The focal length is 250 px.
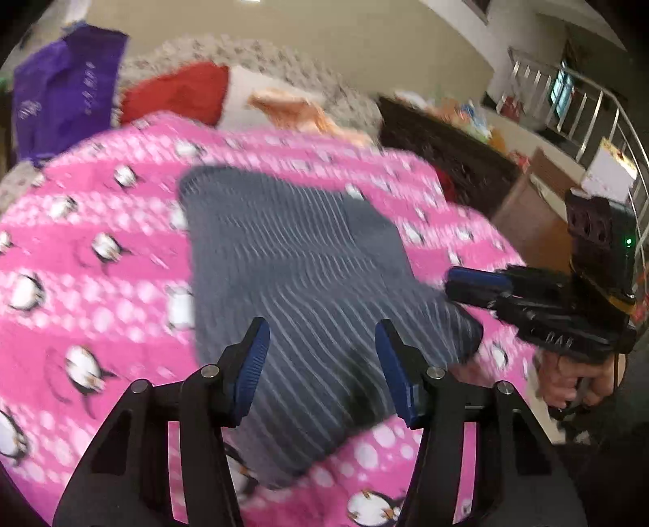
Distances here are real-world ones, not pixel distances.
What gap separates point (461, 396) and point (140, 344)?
0.696ft

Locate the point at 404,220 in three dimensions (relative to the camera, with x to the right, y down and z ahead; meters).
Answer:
(0.160, -0.085, 0.460)

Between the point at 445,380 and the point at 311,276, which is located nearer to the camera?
the point at 445,380

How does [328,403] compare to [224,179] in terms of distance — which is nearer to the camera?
[328,403]

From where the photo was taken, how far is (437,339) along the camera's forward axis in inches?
6.92

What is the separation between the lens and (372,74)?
3.745ft

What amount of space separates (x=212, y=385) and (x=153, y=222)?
0.26 metres

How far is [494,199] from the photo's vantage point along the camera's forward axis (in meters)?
0.79

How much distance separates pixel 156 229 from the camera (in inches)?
9.54

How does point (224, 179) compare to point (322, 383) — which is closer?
point (322, 383)

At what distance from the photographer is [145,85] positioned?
0.52 m

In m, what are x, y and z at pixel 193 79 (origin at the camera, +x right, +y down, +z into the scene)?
(-0.448, -0.645, 0.604)

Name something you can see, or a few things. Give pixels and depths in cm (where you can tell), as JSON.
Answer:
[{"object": "orange cloth", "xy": [300, 109], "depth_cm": 71.1}, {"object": "pink penguin blanket", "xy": [101, 283]}, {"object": "grey striped garment", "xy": [308, 283], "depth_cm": 19.8}, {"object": "dark wooden cabinet", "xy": [441, 161], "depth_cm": 99.8}]

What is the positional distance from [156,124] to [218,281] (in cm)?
36.3

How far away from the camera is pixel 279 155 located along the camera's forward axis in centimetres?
42.4

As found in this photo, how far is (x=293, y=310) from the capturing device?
0.566 ft

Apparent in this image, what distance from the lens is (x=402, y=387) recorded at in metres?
0.08

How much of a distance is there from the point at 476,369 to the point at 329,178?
14.82 inches
